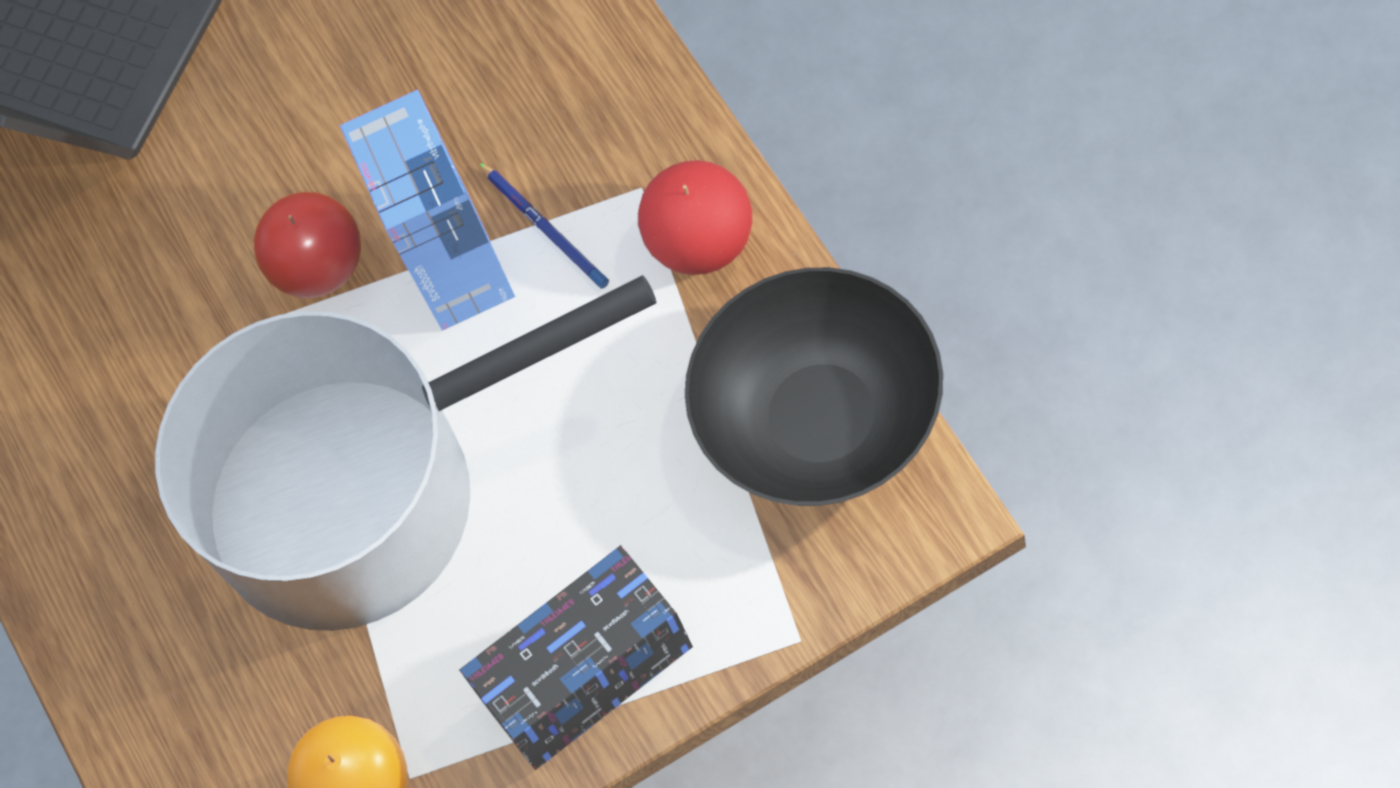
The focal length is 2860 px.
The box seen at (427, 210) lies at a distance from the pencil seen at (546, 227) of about 0.6 feet.
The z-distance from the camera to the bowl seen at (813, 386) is 6.7 feet.
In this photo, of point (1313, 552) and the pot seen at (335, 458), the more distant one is point (1313, 552).
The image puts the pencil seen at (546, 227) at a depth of 7.0 feet.
